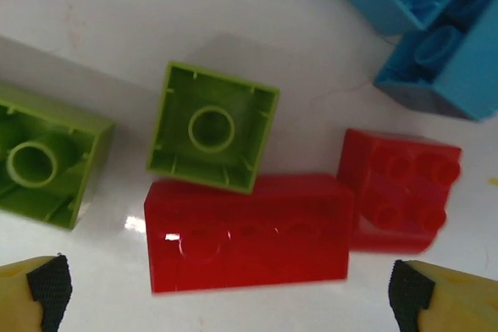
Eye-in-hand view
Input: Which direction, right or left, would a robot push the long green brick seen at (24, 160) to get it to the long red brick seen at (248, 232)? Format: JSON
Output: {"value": "right"}
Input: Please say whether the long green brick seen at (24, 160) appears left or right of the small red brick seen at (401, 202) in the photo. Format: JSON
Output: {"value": "left"}
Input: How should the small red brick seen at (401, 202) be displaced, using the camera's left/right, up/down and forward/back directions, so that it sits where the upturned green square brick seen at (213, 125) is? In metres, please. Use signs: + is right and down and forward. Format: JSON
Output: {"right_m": -0.061, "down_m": -0.025, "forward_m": -0.003}
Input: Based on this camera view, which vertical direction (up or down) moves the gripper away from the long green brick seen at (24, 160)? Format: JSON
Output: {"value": "down"}
